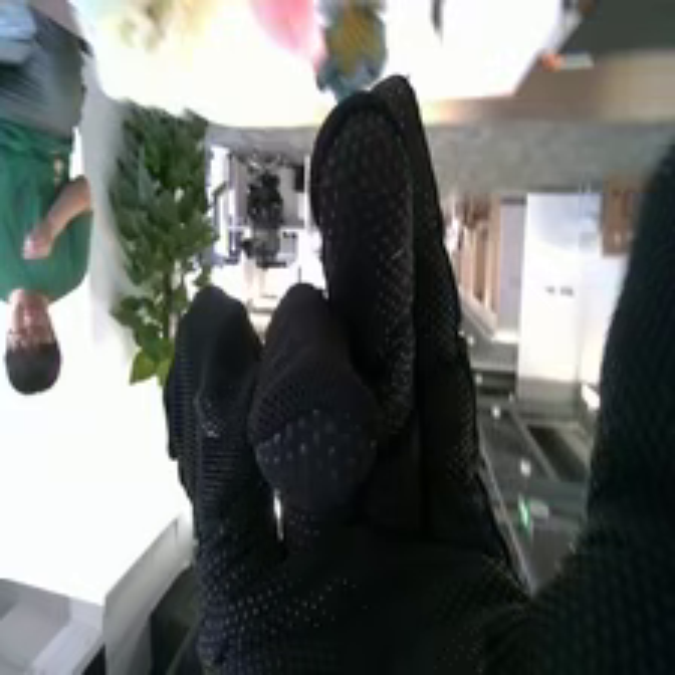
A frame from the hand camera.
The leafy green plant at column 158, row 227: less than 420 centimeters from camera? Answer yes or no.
yes
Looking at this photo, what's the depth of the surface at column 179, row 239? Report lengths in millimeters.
About 2806 millimeters.
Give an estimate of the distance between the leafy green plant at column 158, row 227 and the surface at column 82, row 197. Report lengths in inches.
Somewhere around 39.3 inches.
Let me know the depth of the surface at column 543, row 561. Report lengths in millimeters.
It's about 3250 millimeters away.
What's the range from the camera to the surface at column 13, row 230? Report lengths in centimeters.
The camera is 150.5 centimeters from the surface at column 13, row 230.
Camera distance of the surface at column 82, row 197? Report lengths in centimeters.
The camera is 172.8 centimeters from the surface at column 82, row 197.
